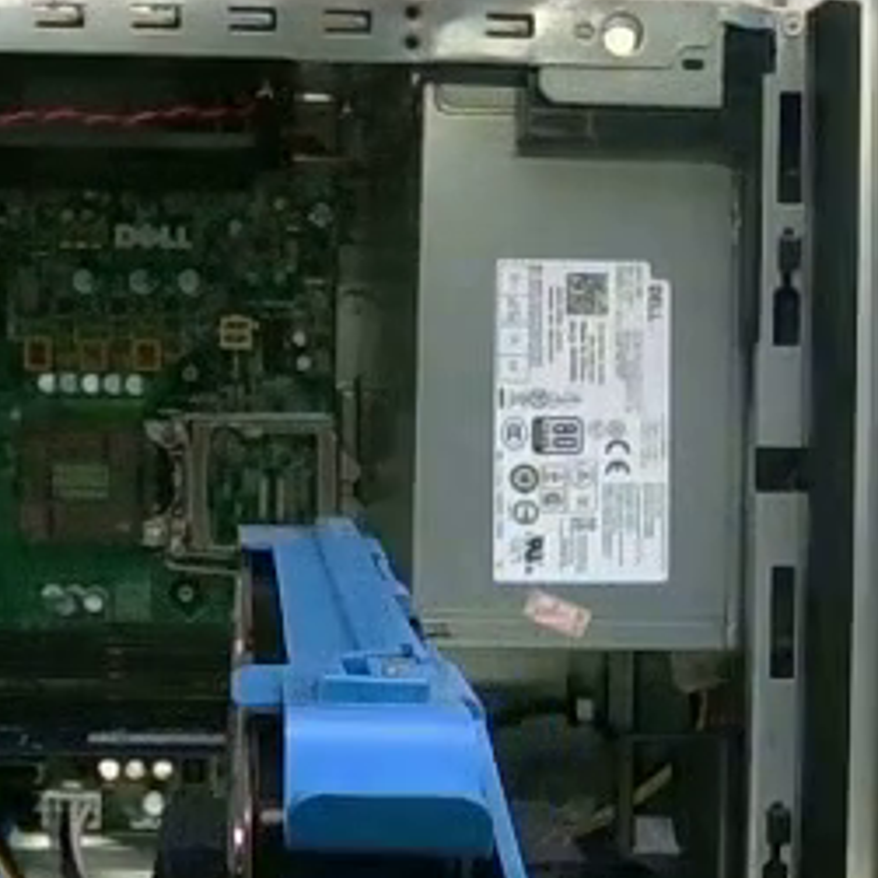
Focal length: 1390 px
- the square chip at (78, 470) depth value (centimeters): 47.2
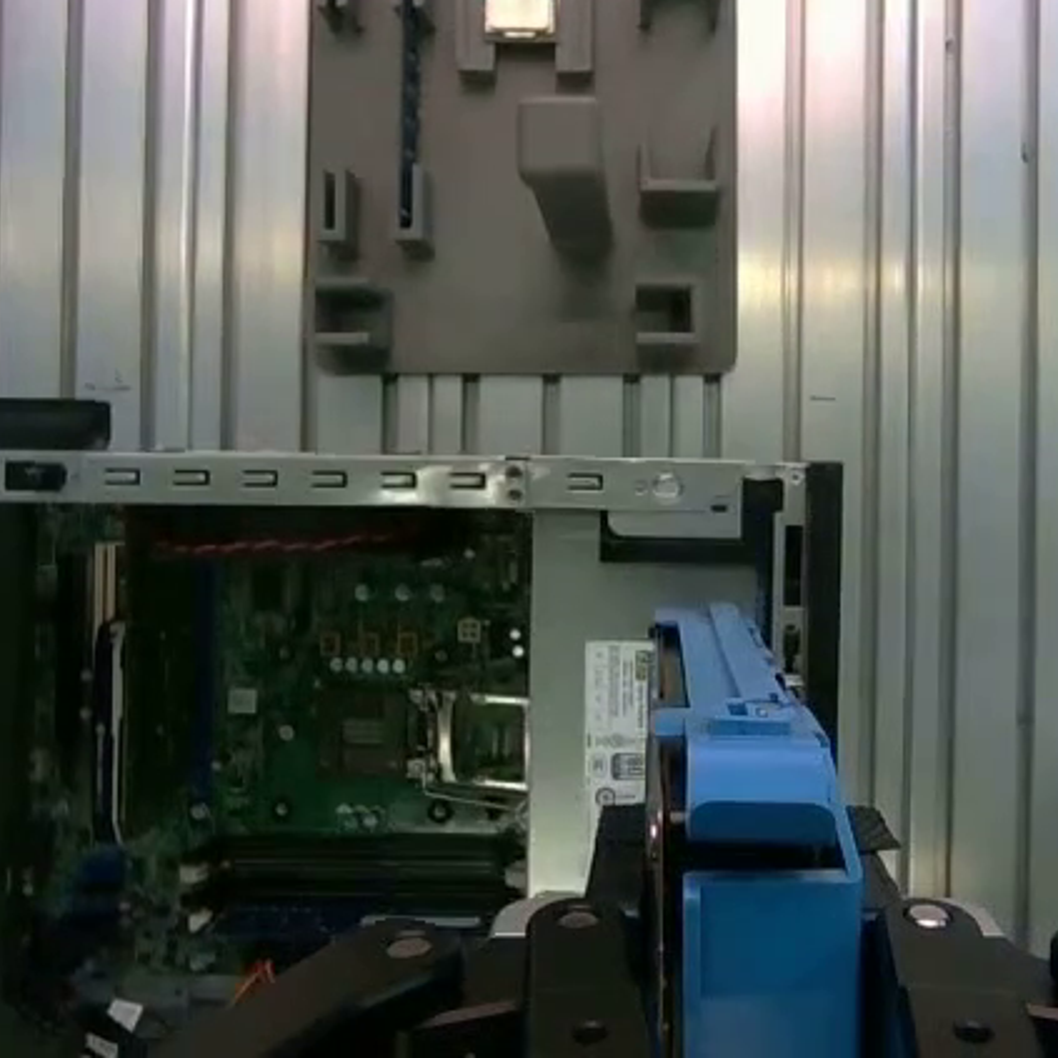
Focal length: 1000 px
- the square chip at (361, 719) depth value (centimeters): 47.0
